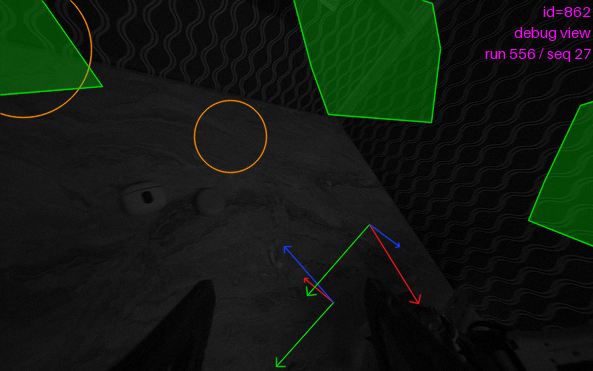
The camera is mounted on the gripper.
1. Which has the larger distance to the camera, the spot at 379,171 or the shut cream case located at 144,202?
I think the spot at 379,171.
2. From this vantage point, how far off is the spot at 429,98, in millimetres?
About 713 millimetres from the camera.
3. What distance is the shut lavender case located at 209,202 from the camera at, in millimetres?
Estimated at 358 millimetres.
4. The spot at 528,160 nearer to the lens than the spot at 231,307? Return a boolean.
False
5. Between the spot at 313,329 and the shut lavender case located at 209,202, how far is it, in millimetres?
That's roughly 265 millimetres.
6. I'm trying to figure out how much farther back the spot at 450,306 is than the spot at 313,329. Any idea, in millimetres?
My estimate is 234 millimetres.
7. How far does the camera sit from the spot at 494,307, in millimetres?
The depth is 594 millimetres.
